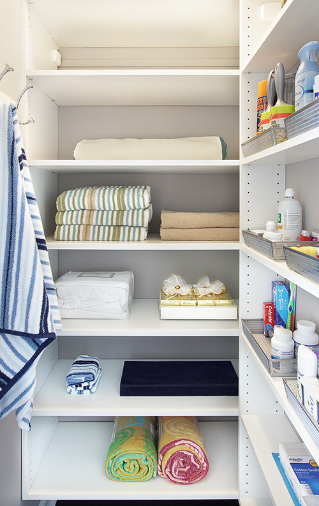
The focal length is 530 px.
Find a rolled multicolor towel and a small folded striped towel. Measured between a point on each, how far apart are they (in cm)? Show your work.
Rolled multicolor towel: at (133, 450), depth ≈ 178.5 cm
Small folded striped towel: at (105, 217), depth ≈ 186.4 cm
Gap in the image plane ≈ 79.8 cm
Depth gap = 186.4 − 178.5 = 7.9 cm
Straight-line distance = √(gap in the image plane² + depth gap²) = √(79.8² + 7.9²) = 80.2 cm
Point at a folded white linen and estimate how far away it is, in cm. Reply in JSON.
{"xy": [151, 148], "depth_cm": 180.3}
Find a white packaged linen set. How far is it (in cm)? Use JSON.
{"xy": [96, 295], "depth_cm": 185.6}
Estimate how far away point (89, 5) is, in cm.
174.2
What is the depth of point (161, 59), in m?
2.032
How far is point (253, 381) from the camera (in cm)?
176.0
